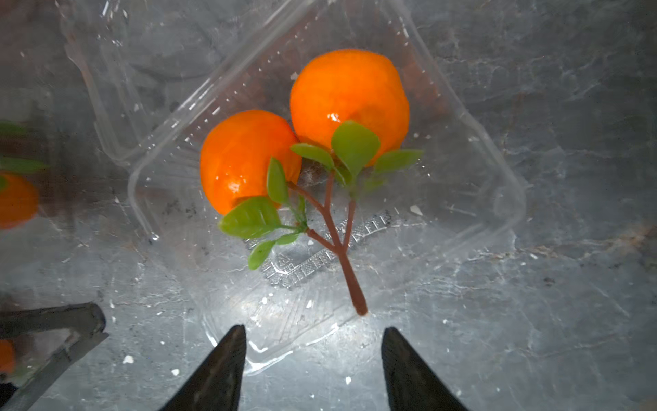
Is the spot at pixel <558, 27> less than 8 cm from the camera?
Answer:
No
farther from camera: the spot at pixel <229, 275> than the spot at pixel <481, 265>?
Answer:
Yes
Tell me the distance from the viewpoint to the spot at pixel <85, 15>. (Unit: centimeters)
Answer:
About 19.4 cm
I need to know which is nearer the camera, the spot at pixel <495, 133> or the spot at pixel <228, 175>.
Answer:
The spot at pixel <228, 175>
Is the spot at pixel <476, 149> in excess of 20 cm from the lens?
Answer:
No
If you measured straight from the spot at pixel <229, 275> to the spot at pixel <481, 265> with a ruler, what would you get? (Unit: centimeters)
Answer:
About 18.6 cm
